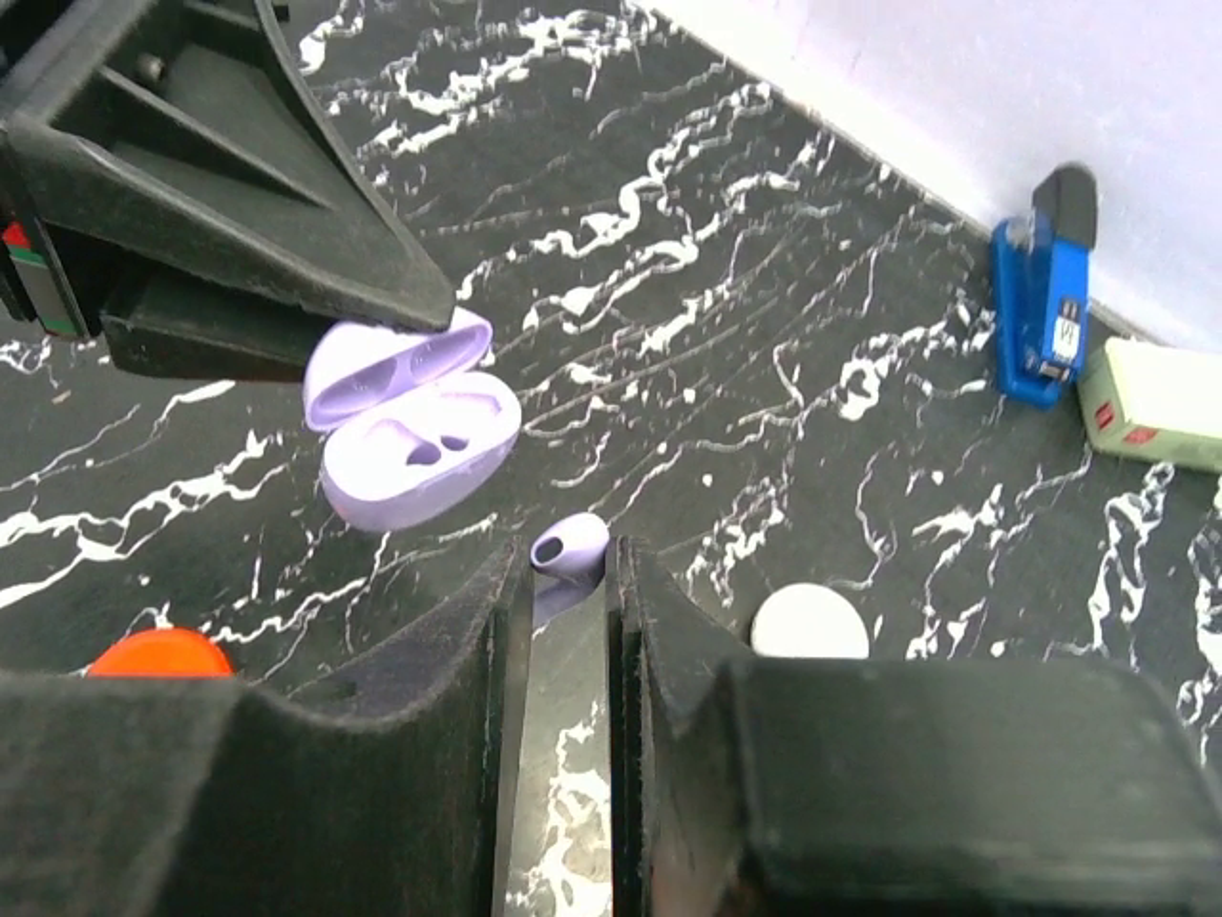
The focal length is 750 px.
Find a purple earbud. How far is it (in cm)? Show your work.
Pixel: (569, 553)
Edge pixels: (564, 578), (575, 514)
Apparent span = √((575 − 564)² + (578 − 514)²) = 65 px
Real span ≈ 1.3 cm
Distance from the camera = focal length × real span / apparent span = 750 × 1.3 / 65 = 15.0 cm
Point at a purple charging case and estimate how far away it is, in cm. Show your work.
Pixel: (422, 428)
Edge pixels: (391, 331), (438, 515)
Apparent span = √((438 − 391)² + (515 − 331)²) = 190 px
Real span ≈ 4.4 cm
Distance from the camera = focal length × real span / apparent span = 750 × 4.4 / 190 = 17.4 cm
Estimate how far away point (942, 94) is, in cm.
49.2
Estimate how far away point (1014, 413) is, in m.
0.420
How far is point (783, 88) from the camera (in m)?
0.536
